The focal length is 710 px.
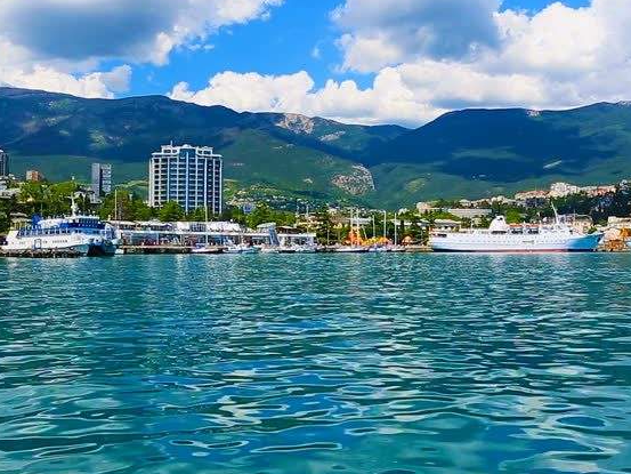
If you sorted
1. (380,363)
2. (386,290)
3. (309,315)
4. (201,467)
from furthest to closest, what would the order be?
1. (386,290)
2. (309,315)
3. (380,363)
4. (201,467)

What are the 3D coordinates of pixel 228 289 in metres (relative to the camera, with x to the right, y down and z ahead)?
(-4.31, 2.63, 35.79)

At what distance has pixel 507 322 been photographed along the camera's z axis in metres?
19.6

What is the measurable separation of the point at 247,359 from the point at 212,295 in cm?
1828

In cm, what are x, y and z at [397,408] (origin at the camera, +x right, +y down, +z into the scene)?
(110, 228, 942)

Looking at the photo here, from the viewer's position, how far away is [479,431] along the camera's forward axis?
820 centimetres

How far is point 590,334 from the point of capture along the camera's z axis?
672 inches

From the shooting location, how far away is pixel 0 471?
274 inches

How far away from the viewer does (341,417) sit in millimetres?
8964

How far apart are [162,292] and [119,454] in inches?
1027

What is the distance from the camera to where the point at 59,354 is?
575 inches

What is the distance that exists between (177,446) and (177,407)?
6.29 feet

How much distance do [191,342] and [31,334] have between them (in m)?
4.52

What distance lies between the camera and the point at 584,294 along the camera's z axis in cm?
3049

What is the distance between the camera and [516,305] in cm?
2504

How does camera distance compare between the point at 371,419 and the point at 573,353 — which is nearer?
the point at 371,419

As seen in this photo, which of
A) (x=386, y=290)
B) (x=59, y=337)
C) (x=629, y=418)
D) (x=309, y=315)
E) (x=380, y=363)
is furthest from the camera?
(x=386, y=290)

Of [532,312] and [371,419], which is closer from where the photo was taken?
[371,419]

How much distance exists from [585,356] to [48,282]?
34.3 m

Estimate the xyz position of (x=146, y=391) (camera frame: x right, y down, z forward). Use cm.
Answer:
(-251, 230, 1079)

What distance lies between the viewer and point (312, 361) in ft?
44.0

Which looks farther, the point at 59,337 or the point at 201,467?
the point at 59,337

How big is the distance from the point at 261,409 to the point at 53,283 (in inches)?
1325
